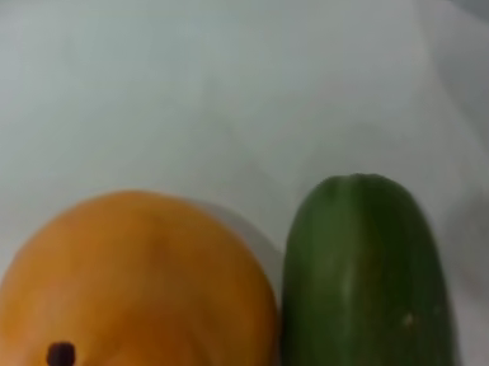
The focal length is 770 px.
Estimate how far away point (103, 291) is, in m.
0.162
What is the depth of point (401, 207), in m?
0.192
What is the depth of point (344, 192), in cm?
19.4
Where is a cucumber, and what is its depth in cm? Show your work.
Position in the image: (367, 329)
Edges: (282, 324), (450, 313)
Size in pixels = √((450 - 282)² + (324 - 313)²) = 168 px
Actual size ≈ 4.1 cm
Distance from the camera = focal length × actual size / size in pixels = 770 × 4.1 / 168 = 18.8 cm
